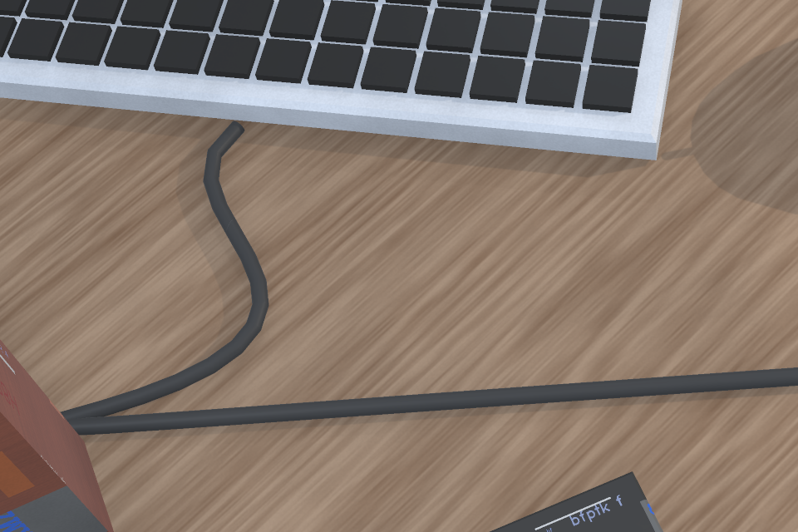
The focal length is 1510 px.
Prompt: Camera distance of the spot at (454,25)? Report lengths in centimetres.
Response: 51.9 centimetres

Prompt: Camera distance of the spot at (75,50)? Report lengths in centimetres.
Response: 54.0 centimetres

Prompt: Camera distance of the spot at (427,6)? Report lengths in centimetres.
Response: 52.9 centimetres

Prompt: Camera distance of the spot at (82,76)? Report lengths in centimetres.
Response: 53.7 centimetres

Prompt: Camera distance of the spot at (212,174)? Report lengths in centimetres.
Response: 51.7 centimetres

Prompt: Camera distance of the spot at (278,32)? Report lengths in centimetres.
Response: 53.0 centimetres

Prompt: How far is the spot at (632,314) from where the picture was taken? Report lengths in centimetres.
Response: 47.2 centimetres

